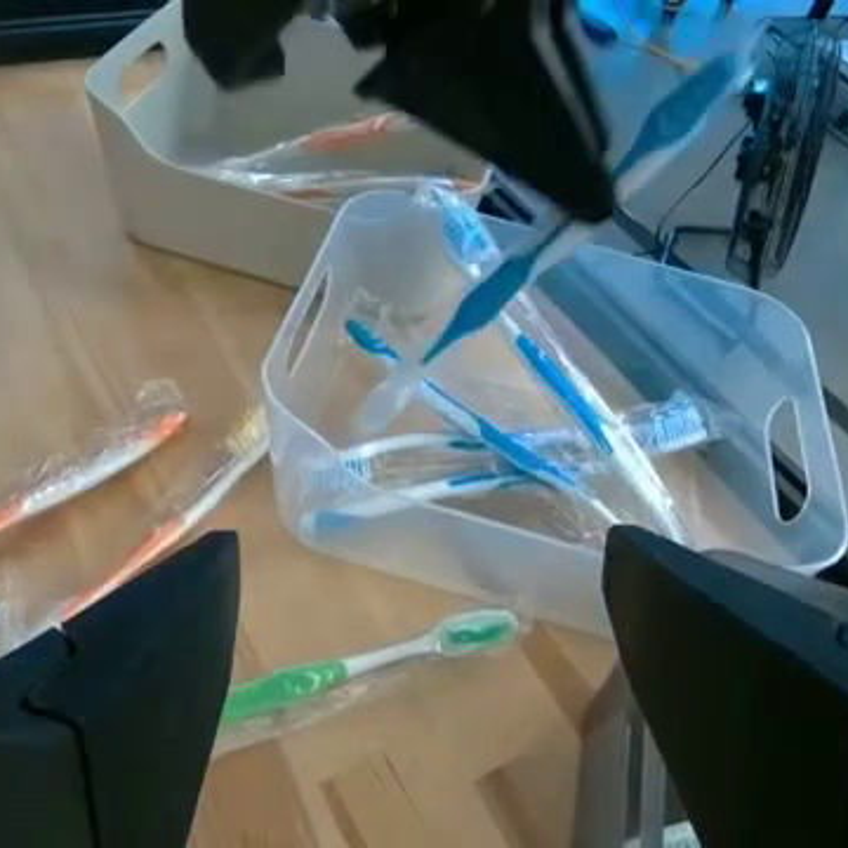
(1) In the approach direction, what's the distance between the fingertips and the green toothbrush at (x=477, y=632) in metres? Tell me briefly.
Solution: The axial distance from the jaws to the green toothbrush at (x=477, y=632) is 0.15 meters.
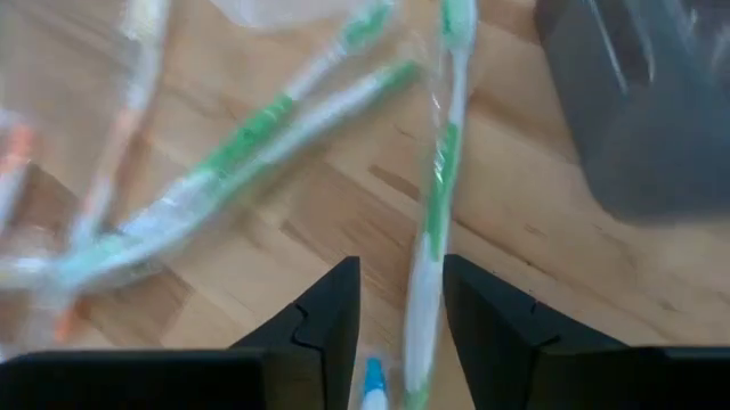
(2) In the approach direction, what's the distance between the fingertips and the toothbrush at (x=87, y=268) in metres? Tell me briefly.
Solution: The axial distance from the jaws to the toothbrush at (x=87, y=268) is 0.04 meters.
